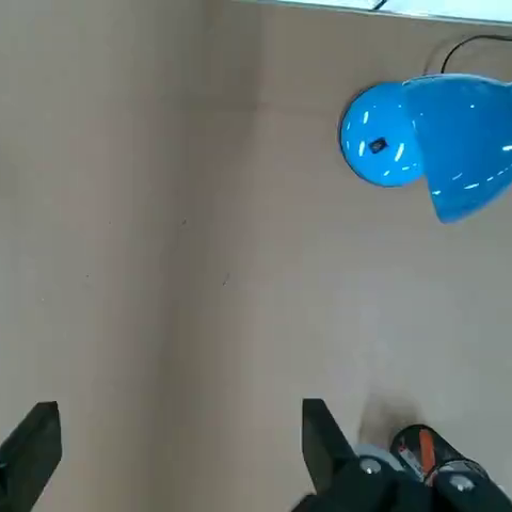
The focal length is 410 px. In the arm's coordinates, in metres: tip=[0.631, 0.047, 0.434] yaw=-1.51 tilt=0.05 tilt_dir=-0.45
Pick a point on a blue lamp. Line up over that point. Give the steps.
Blue lamp: pixel (467, 132)
Going straight down, the gripper lands at: (194, 275)
Offset right in the image ≈ 0.174 m
Offset up in the image ≈ 0.125 m
Image right, in the arm's axes = (cos(yaw), sin(yaw)) = (cos(-1.51), sin(-1.51)) = (0.061, -0.998)
Image up, in the arm's axes = (-sin(yaw), cos(yaw)) = (0.998, 0.061)
Move = offset right * image right + offset up * image up = 0.174 * (0.061, -0.998) + 0.125 * (0.998, 0.061) = (0.135, -0.166) m
New position = tip + move = (0.631, 0.047) + (0.135, -0.166) = (0.766, -0.119) m
Length of the move = sqrt(0.135^2 + (-0.166)^2) = 0.214 m
Lined up already (within 0.02 m)? 0.214 >= 0.02, so no
